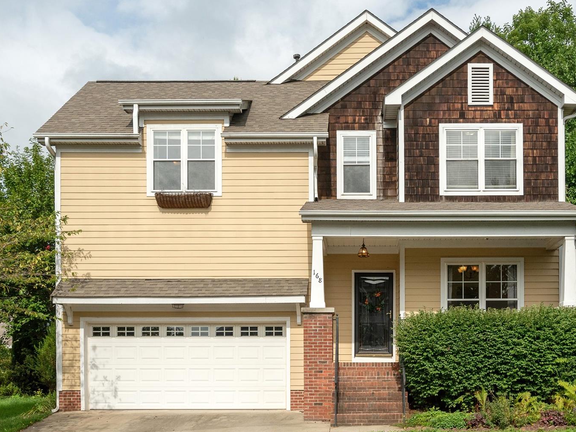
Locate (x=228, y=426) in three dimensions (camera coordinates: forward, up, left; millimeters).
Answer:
(14044, -3837, 1093)

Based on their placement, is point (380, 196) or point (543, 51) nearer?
point (380, 196)

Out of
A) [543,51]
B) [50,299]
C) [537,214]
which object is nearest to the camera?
[537,214]

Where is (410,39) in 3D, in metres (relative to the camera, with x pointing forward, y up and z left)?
(17.45, 4.05, -2.83)

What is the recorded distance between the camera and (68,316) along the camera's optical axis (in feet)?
52.4

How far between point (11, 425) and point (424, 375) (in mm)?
7689

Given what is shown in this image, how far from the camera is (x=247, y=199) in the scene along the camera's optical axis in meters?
16.4

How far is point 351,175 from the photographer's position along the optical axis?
677 inches

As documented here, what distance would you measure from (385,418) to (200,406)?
4076 millimetres

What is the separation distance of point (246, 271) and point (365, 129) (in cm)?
425

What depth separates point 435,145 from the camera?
53.7 ft

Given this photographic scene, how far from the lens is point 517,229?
15.0 m

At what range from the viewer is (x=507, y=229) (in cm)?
1506

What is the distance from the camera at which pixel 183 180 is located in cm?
1640

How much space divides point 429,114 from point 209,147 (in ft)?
15.8

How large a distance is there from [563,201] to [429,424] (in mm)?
5865

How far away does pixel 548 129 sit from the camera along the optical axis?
16235 mm

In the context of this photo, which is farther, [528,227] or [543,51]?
[543,51]

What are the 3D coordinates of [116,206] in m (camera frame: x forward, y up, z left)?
(16.39, 0.21, 3.67)

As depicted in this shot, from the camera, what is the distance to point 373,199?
16928 millimetres

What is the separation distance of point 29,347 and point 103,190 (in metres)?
6.06

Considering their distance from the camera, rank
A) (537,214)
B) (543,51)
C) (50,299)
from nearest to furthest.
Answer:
1. (537,214)
2. (50,299)
3. (543,51)

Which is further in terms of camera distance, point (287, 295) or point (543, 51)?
point (543, 51)
